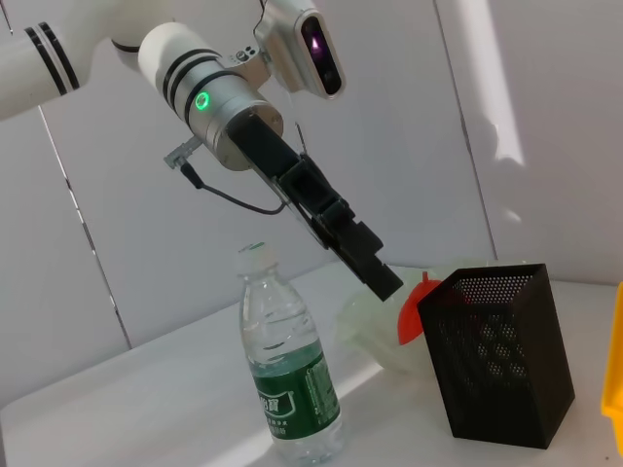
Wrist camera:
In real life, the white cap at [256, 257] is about 3 centimeters long.
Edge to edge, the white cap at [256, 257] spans 2 centimeters.
